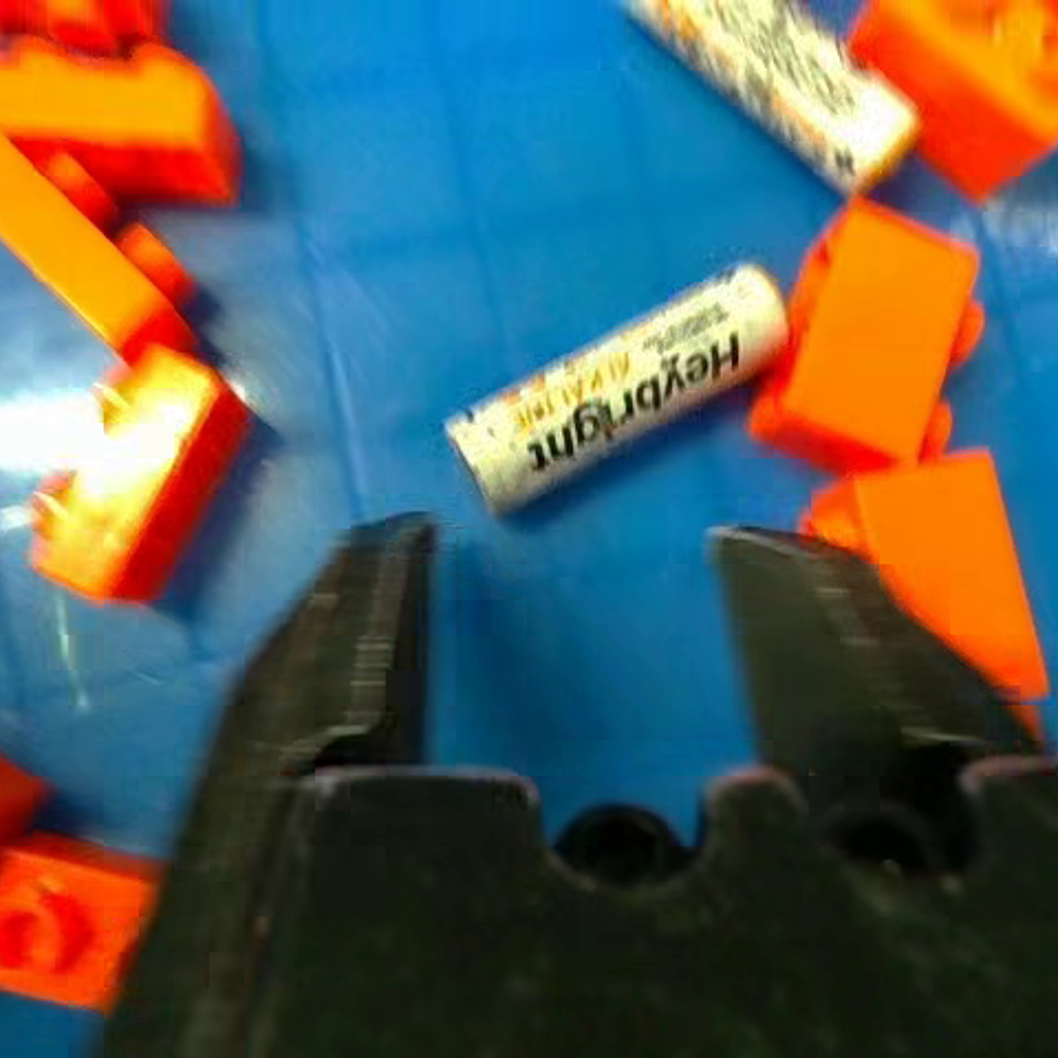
wondering how long the slim silver-white cylindrical battery at (554,424) is
I need it in cm. Digits only.
Answer:
4.7
how wide would u say the slim silver-white cylindrical battery at (554,424) is
I need it in cm. Digits only.
Answer:
1.3
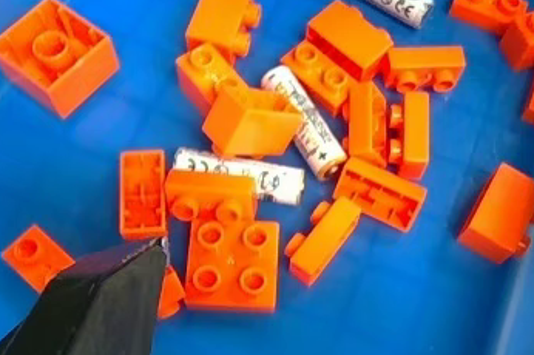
wondering how long the orange brick at (510,207) is
I need it in cm. Digits only.
Answer:
3.3
how wide would u say the orange brick at (510,207) is
I need it in cm. Digits only.
Answer:
1.9
